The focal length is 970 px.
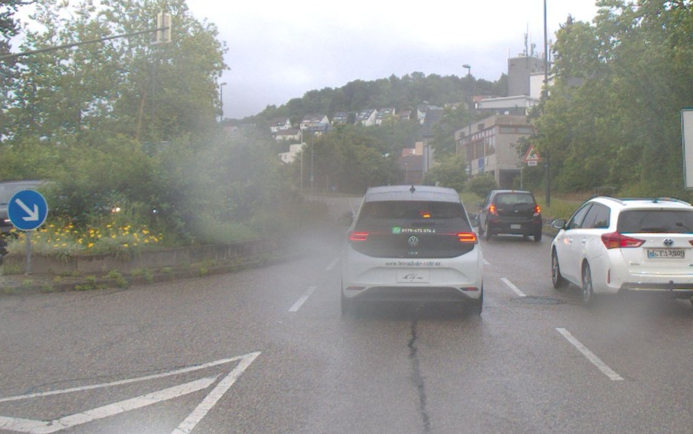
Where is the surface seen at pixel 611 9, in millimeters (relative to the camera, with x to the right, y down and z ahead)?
(10475, -7786, 37537)

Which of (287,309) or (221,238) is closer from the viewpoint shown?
(287,309)

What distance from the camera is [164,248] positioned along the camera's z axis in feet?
55.1

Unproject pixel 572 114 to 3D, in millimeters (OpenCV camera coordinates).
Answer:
(9372, -4022, 39694)

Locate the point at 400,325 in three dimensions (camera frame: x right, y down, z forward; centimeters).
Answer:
(62, 117, 1114)

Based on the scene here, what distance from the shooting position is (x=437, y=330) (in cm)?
1097

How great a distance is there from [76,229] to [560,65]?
2450 centimetres

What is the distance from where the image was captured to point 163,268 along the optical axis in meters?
16.4

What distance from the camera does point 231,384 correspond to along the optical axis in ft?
25.4

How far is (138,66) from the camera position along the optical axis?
220 feet

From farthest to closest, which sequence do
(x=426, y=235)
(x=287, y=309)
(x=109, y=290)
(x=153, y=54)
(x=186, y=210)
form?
(x=153, y=54), (x=186, y=210), (x=109, y=290), (x=287, y=309), (x=426, y=235)

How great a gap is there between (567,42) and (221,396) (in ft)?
102

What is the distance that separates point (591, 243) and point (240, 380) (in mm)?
6687

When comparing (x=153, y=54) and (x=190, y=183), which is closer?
(x=190, y=183)

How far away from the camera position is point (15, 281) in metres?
14.4

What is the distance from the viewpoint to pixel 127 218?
16581mm

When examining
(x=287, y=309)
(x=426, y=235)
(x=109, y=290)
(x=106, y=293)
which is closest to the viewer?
(x=426, y=235)

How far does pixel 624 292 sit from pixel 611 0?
2659 cm

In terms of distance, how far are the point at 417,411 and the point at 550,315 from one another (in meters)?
2.13

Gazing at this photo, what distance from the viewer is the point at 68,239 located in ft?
51.0

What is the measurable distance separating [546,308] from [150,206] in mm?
7626

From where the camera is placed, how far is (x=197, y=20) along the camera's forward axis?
75859mm

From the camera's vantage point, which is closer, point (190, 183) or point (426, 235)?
point (426, 235)
